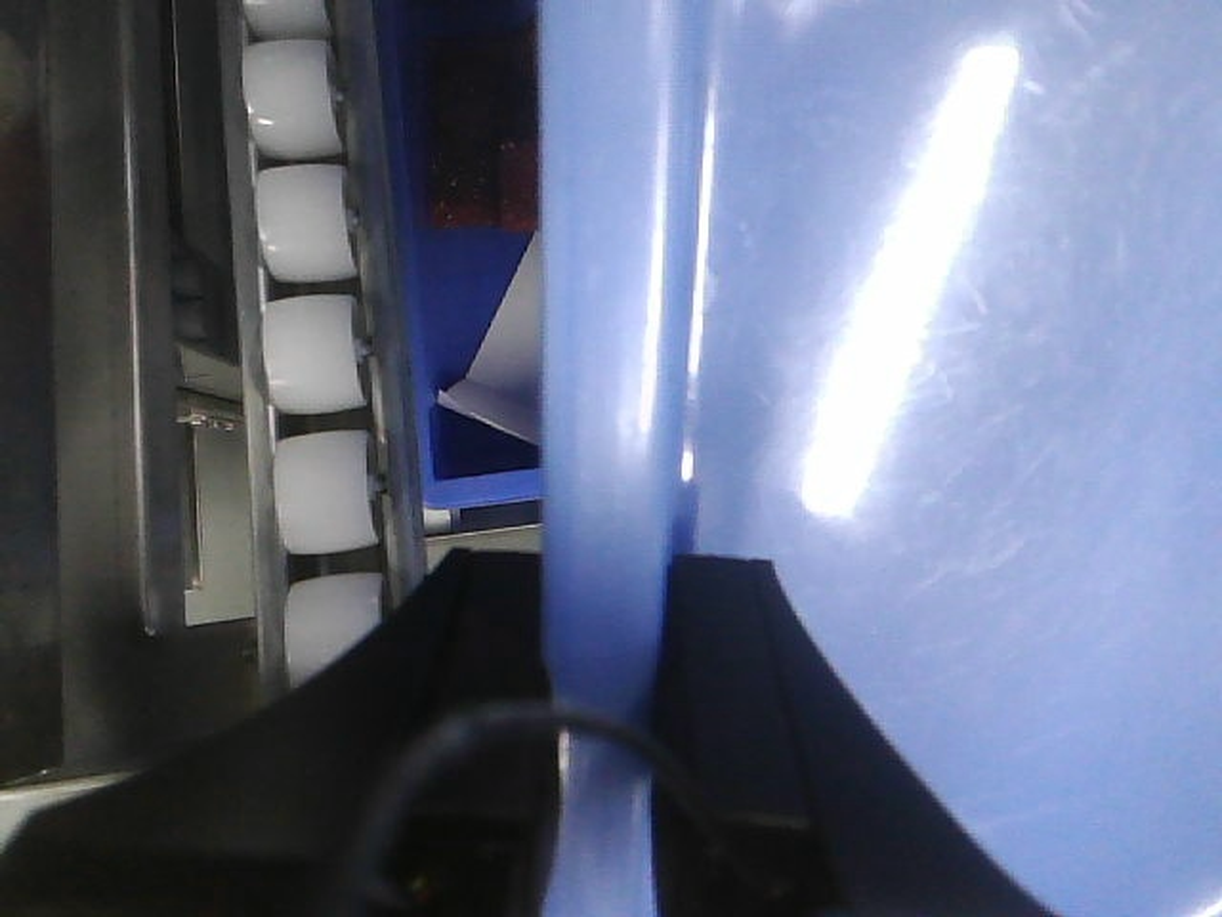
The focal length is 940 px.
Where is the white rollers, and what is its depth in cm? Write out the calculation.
Location: (310, 352)
Endpoints: (307, 297), (318, 413)
Apparent span = √((318 - 307)² + (413 - 297)²) = 117 px
Actual span ≈ 3.2 cm
Depth = focal length × actual span / apparent span = 940 × 3.2 / 117 = 25.7 cm
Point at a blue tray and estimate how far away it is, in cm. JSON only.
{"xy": [955, 480], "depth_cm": 15.1}
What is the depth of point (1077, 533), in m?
0.156
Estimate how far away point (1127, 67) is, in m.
0.140
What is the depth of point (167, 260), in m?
0.266
